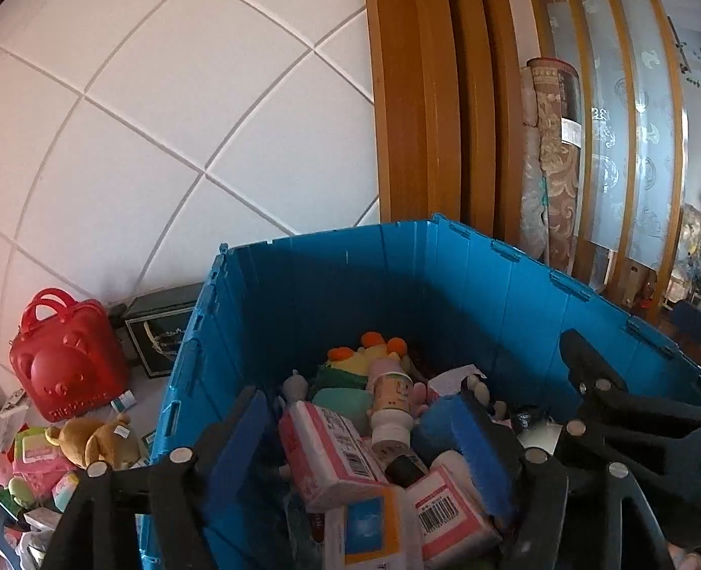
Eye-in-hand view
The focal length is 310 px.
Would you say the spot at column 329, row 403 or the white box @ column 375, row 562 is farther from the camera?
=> the spot at column 329, row 403
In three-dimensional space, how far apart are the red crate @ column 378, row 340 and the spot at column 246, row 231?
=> no red crate visible
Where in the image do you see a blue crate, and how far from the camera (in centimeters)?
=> column 306, row 292, 55.4 cm
